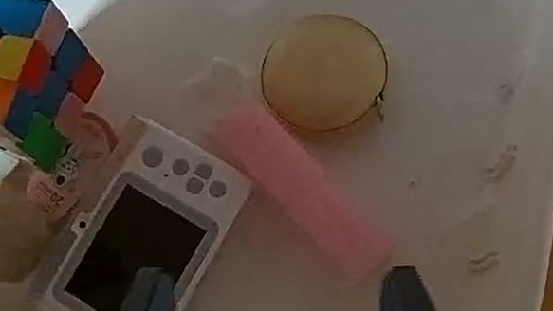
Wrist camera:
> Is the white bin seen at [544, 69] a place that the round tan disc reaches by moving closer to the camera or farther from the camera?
closer
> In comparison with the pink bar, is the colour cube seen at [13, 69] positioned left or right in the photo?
left
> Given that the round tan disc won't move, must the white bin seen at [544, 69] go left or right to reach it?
left
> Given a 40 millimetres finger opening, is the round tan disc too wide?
Yes.
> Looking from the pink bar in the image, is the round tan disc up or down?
up
